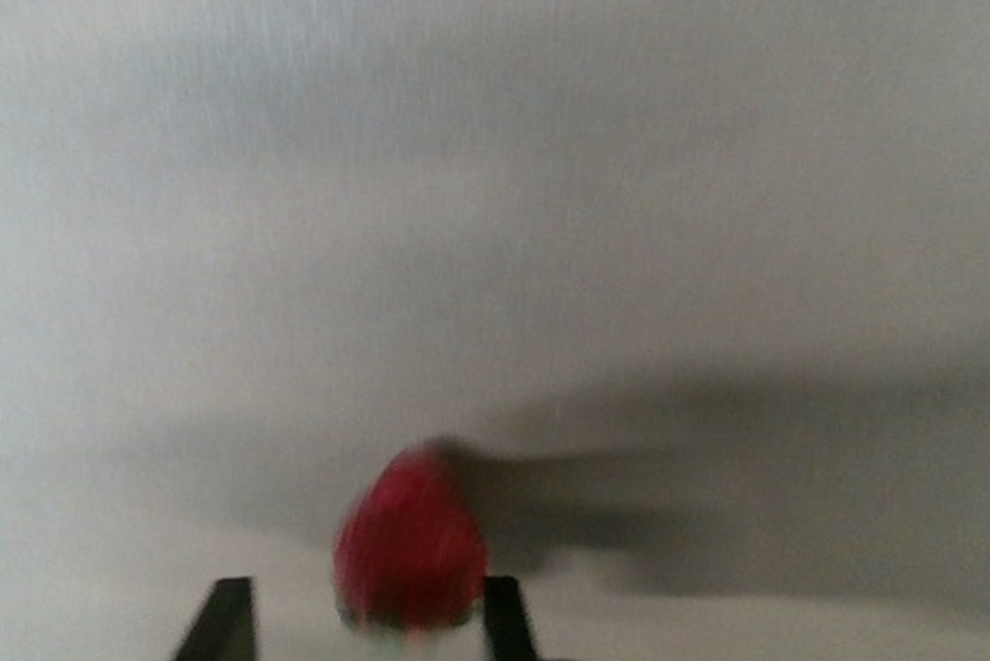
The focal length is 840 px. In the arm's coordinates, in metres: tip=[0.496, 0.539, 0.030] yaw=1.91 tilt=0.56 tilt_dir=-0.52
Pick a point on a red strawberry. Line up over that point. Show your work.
Red strawberry: at (408, 549)
Spot straight below the gripper: (366, 620)
Offset right in the picture ~ 0.007 m
Offset up in the picture ~ 0.018 m
Picture right, in the arm's axes = (cos(yaw), sin(yaw)) = (cos(1.91), sin(1.91)) = (-0.333, 0.943)
Picture up, in the arm's axes = (-sin(yaw), cos(yaw)) = (-0.943, -0.333)
Move = offset right * picture right + offset up * picture up = 0.007 * (-0.333, 0.943) + 0.018 * (-0.943, -0.333) = (-0.019, 0.001) m
Goal = tip + move = (0.496, 0.539) + (-0.019, 0.001) = (0.477, 0.540) m
Length of the move = sqrt((-0.019)**2 + 0.001**2) = 0.019 m
Lined up before the move (within 0.02 m)? 0.019 < 0.02, so yes
